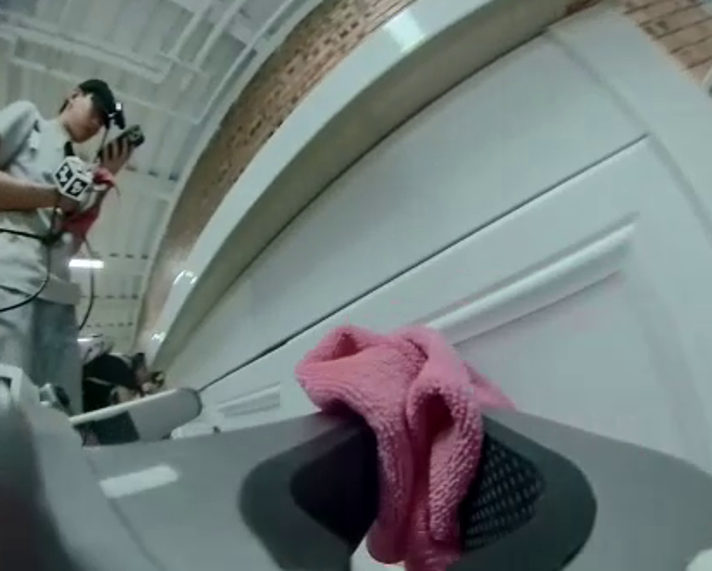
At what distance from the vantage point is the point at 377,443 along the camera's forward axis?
3.35 inches

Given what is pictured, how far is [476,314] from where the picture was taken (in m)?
0.12

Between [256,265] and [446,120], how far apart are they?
0.731ft

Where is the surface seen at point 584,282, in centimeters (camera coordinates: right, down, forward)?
(10.1, 0.0, 8.8)

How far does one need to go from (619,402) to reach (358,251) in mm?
176

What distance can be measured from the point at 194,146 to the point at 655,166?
2.75 meters

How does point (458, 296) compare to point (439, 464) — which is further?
point (458, 296)

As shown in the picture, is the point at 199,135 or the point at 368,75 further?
the point at 199,135

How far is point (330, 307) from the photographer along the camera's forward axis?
199 mm

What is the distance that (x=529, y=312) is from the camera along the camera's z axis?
0.11 metres

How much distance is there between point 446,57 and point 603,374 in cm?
19.0

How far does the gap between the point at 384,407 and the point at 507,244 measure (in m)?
0.09

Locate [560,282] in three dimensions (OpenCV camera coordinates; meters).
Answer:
(0.091, 0.000, 0.094)

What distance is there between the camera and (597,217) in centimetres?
8.2

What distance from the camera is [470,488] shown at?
0.07 meters

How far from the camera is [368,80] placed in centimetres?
12.8

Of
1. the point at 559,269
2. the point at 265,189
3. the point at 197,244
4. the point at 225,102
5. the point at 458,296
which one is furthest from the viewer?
the point at 225,102

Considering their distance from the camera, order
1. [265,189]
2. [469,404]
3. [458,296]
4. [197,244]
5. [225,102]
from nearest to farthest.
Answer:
[469,404] < [458,296] < [265,189] < [197,244] < [225,102]

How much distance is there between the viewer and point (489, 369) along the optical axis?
0.402 feet

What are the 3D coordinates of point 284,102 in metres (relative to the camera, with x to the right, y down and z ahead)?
(-0.391, -0.880, 1.149)

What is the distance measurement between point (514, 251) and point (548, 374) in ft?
0.21

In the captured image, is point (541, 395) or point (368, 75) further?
point (368, 75)

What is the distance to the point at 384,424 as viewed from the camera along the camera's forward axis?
80 millimetres
